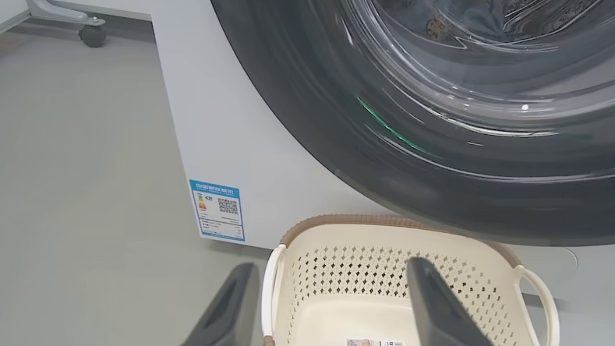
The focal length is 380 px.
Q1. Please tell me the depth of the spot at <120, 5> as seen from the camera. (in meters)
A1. 0.966 m

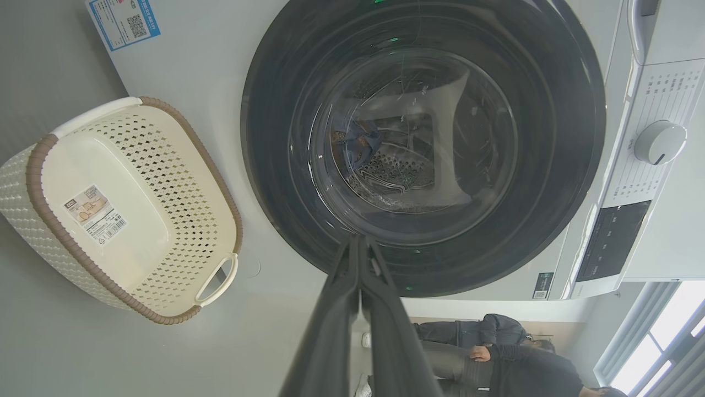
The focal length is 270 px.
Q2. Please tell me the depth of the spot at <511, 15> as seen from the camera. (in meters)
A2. 0.262 m

